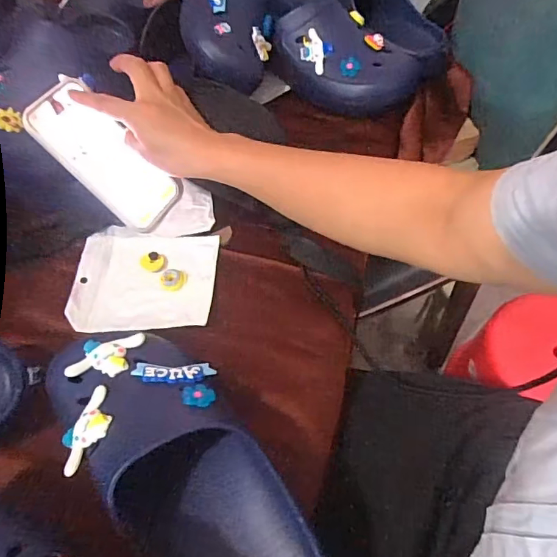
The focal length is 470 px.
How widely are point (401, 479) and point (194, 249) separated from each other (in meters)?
0.306

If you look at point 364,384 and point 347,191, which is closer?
point 347,191

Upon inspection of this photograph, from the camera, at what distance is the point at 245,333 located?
0.457 m

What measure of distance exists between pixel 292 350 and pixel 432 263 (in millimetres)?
151

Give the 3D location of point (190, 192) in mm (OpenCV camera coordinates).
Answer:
(-105, -102, 560)

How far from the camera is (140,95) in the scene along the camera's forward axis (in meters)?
0.464

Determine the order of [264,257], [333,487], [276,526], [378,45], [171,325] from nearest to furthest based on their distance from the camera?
[276,526] → [333,487] → [171,325] → [264,257] → [378,45]

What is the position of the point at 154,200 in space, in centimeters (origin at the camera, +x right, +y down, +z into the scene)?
(-14.6, -9.1, 55.0)

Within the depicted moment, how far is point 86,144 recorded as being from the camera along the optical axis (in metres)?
0.500

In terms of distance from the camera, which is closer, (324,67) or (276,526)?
(276,526)

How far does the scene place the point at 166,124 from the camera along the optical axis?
1.488 ft

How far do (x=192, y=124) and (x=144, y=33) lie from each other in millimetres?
294

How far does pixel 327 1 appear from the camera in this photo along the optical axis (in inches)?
24.49

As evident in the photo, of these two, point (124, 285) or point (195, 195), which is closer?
point (124, 285)

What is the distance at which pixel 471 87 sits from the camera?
648 mm

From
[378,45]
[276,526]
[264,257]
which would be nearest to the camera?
[276,526]

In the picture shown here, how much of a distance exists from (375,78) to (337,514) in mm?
514

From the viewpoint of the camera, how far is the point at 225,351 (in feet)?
1.454

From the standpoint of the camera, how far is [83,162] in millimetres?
496

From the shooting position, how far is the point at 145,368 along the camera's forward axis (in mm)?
373

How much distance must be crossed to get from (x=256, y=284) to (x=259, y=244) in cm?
5.7

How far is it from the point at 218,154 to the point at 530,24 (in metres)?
0.398

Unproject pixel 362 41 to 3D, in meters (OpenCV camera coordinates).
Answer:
(0.111, -0.313, 0.617)
